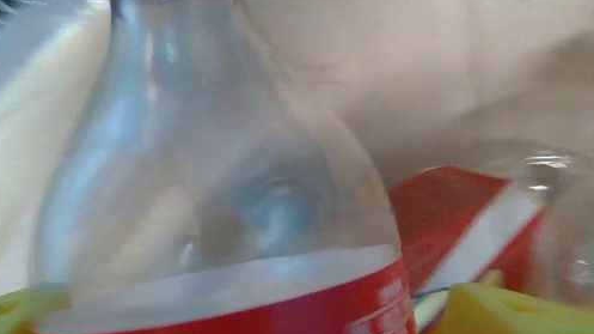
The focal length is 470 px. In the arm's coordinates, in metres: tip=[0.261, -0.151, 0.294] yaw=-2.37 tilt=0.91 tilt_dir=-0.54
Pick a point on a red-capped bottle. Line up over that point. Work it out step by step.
Red-capped bottle: pixel (216, 240)
Where the gripper would land: (258, 308)
Offset right in the picture ≈ 0.003 m
Offset up in the picture ≈ 0.009 m
Picture right, in the arm's axes = (cos(yaw), sin(yaw)) = (cos(-2.37), sin(-2.37)) = (-0.717, -0.697)
Picture up, in the arm's axes = (-sin(yaw), cos(yaw)) = (0.697, -0.717)
Move = offset right * picture right + offset up * picture up = 0.003 * (-0.717, -0.697) + 0.009 * (0.697, -0.717) = (0.004, -0.009) m
Target = tip + move = (0.261, -0.151) + (0.004, -0.009) = (0.265, -0.160) m
Distance to move = sqrt(0.004^2 + (-0.009)^2) = 0.010 m
Lined up before the move (within 0.02 m)? 0.010 < 0.02, so yes
